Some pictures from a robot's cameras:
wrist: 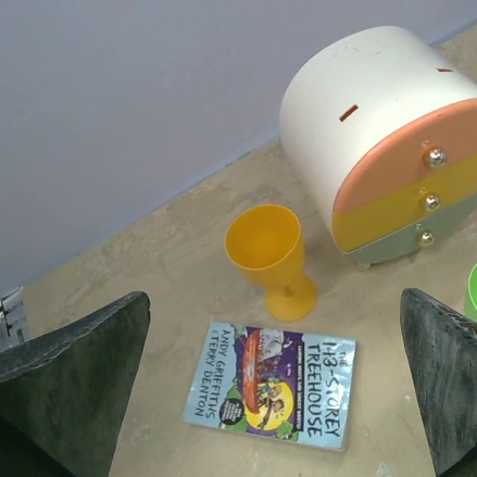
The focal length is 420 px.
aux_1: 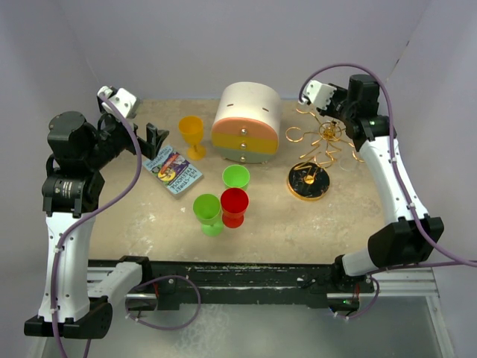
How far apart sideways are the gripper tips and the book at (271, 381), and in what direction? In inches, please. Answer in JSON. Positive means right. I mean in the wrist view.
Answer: {"right_in": -0.9}
